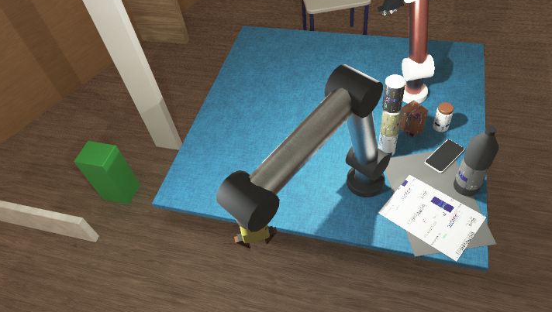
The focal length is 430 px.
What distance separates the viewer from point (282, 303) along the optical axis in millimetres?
2140

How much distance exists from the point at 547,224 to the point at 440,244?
1.202 m

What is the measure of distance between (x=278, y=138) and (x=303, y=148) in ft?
2.455

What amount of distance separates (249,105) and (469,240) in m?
1.052

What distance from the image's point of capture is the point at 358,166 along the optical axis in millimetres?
1482

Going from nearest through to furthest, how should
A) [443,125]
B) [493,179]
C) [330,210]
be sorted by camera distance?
[330,210]
[443,125]
[493,179]

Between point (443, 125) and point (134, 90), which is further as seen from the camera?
point (134, 90)

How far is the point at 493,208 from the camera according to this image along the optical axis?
2346 millimetres

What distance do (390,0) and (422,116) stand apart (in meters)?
0.594

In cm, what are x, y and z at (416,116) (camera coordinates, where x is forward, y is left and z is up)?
(164.0, -53.6, 15.0)

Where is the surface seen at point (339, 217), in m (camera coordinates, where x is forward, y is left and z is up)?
(1.538, -0.227, -0.222)

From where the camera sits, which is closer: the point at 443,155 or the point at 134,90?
the point at 443,155

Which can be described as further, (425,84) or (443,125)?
(425,84)

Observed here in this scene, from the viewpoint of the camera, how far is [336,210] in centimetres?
155.7

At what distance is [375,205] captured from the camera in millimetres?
1554

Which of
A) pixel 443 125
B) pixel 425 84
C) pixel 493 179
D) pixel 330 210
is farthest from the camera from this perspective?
pixel 493 179

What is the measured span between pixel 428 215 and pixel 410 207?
6.6cm

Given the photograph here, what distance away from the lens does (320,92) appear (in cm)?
194.7

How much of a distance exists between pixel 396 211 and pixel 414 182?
149mm

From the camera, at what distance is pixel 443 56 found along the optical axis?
2.011 m

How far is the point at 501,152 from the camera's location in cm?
257.3

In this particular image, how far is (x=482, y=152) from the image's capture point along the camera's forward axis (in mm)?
1356

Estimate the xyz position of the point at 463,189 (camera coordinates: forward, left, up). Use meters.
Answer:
(1.519, -0.662, -0.118)
